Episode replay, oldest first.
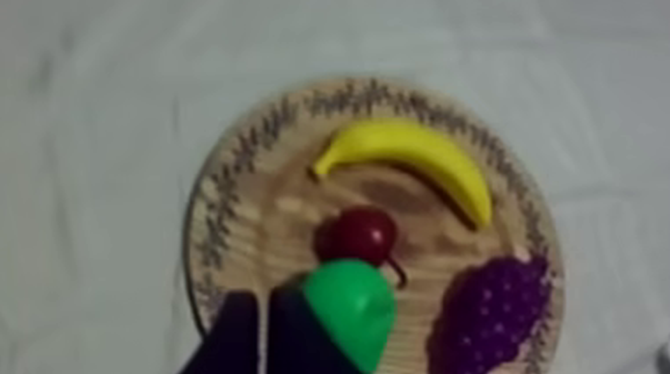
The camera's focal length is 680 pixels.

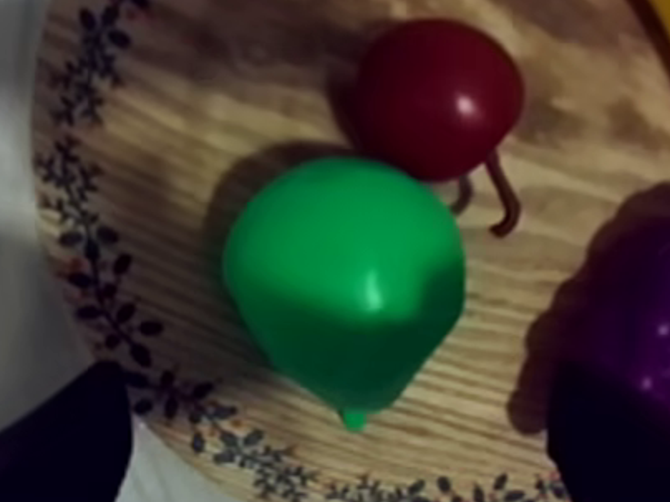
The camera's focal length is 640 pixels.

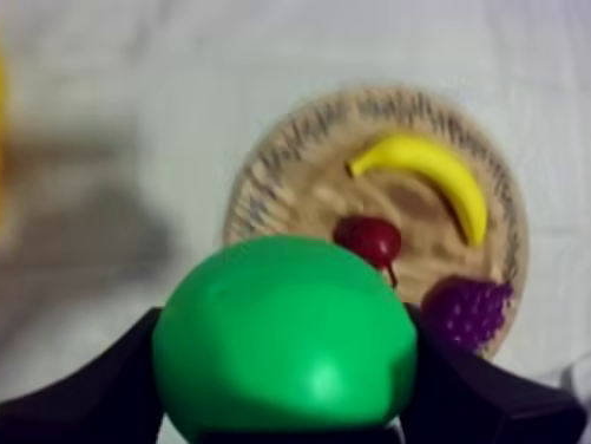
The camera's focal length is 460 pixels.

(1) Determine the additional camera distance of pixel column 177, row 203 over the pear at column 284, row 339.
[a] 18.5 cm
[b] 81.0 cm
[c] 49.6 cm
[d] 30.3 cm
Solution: d
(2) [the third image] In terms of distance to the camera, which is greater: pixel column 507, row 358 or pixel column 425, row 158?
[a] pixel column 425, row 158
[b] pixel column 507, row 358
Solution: b
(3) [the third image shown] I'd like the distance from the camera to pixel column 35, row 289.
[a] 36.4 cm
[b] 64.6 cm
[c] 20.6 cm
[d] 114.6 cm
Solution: a
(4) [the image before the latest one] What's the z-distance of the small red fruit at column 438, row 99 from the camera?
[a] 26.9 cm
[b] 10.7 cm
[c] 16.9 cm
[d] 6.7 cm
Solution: c
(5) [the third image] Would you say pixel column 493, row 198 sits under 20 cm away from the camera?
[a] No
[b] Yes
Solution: a
